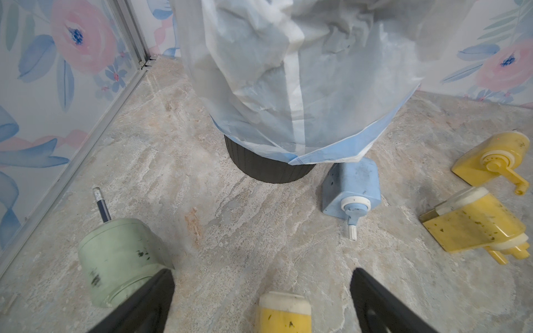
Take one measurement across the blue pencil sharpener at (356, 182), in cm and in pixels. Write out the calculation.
Real size ≈ 9.4 cm
Edges: (335, 216), (372, 160)
Size in pixels = √((372 - 335)² + (216 - 160)²) = 67 px
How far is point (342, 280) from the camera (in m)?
0.25
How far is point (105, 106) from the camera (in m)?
0.43
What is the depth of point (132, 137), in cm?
34.3
